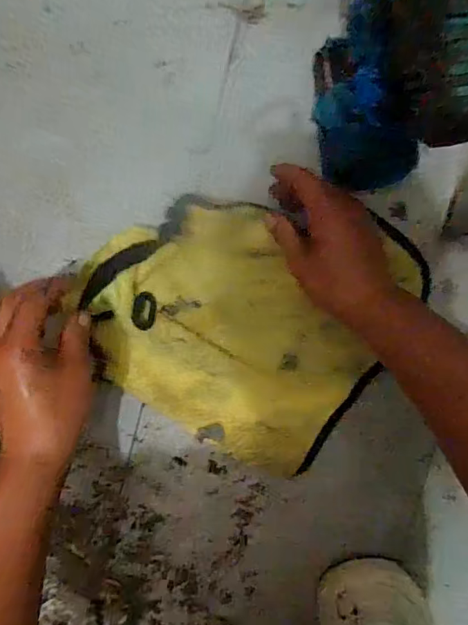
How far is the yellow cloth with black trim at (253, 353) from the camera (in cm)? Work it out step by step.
Endpoints: (108, 240), (356, 401)
Actual size ≈ 26.1 cm
Apparent size = √((356 - 108)² + (401 - 240)²) = 296 px
Focal length ≈ 460 px
Distance = focal length × actual size / apparent size = 460 × 26.1 / 296 = 40.6 cm
